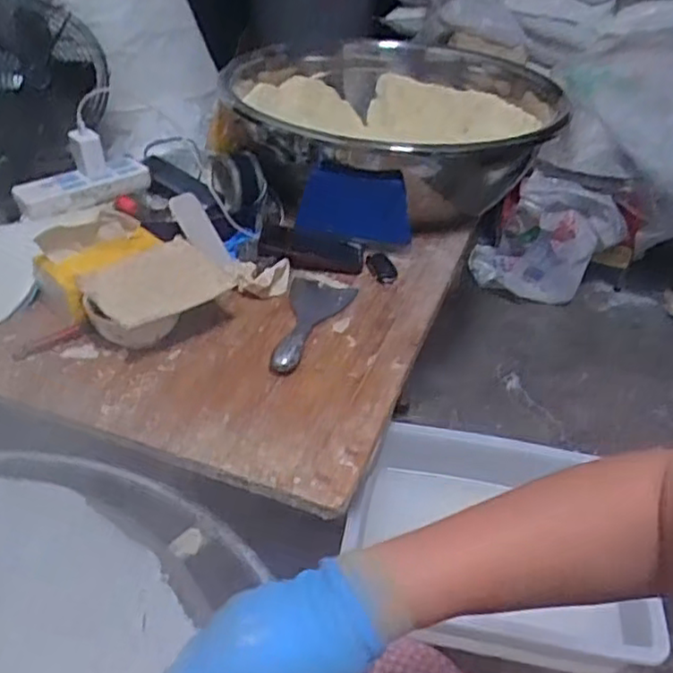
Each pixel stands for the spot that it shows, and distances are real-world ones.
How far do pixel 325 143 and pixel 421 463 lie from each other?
0.502 metres

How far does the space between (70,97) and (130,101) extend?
0.419 feet

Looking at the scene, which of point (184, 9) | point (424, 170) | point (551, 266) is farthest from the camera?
point (551, 266)

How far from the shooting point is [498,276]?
192.1 cm

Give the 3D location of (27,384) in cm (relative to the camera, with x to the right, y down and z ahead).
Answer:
(-36.4, 5.6, 78.0)

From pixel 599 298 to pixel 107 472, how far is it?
152.5 centimetres

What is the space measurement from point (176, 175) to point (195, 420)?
0.527 metres

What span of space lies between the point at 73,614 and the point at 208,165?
840mm

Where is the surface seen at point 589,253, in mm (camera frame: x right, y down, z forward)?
(667, -219, 1749)

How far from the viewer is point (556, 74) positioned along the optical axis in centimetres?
169.4

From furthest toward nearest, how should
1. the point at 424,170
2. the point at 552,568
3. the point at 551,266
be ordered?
the point at 551,266
the point at 424,170
the point at 552,568

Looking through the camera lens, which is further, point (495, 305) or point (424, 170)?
point (495, 305)

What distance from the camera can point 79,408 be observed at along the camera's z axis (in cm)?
75.8

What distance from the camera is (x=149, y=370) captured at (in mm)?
805

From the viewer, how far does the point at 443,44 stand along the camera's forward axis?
1.454 metres

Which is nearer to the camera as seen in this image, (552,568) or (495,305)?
(552,568)

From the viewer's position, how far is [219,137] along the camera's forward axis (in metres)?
1.270

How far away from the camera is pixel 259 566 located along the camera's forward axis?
0.623 metres

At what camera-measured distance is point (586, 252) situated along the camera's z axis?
1.748m

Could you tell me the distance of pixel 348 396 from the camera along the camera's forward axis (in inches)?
30.85

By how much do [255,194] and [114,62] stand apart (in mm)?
355

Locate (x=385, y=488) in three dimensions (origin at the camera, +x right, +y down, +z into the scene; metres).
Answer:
(0.071, 0.220, 0.961)
